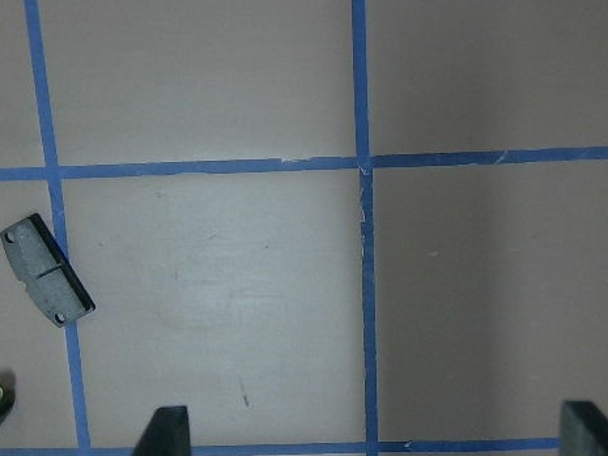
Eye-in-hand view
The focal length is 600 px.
pixel (341, 328) z-depth = 19.2 in
depth reading for pixel (217, 371) = 19.8 in
depth reading for pixel (102, 123) = 18.1 in
pixel (566, 136) z distance from camera = 17.4 in
camera range to pixel (255, 71) = 17.5 in
pixel (371, 35) observed depth = 17.0 in
